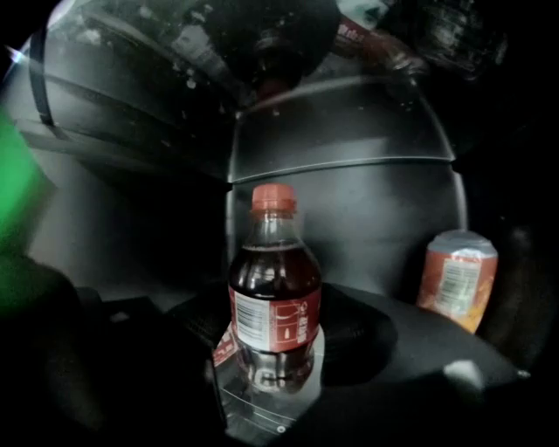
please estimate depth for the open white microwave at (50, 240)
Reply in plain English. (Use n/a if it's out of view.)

n/a

For my depth test, please say which of the point at (292, 268) and the point at (373, 181) is the farther object. Reply in plain English.

The point at (373, 181) is further away.

Locate a soda bottle and estimate the distance from the camera (millimeters). (Use n/a if it's out of view.)

(274, 261), 71 mm

